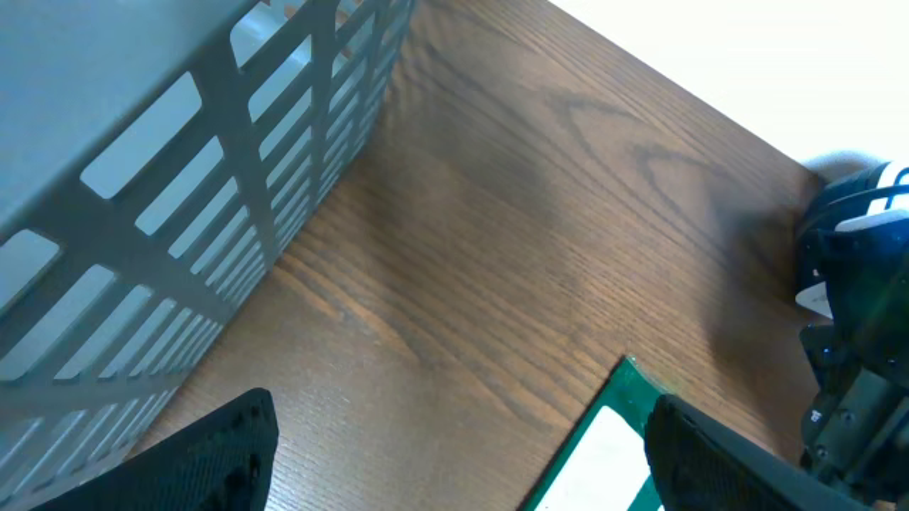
What's the spacing between the jaw tips and the green packet, in cm? Answer in a sentence.
Answer: Distance is 27.1 centimetres.
